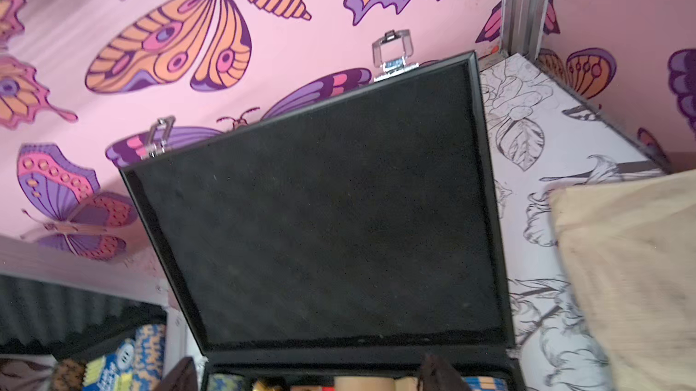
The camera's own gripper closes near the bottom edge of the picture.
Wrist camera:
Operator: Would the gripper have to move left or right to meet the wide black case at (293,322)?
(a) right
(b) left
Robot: b
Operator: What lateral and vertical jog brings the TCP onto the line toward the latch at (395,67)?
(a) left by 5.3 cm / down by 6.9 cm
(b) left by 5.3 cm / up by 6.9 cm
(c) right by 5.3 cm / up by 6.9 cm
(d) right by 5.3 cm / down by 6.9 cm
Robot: c
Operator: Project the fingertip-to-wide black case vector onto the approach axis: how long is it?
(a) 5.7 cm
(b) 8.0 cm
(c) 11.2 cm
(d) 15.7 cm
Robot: d
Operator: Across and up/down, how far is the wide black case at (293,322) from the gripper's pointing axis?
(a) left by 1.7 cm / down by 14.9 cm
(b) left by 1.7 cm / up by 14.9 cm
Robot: a
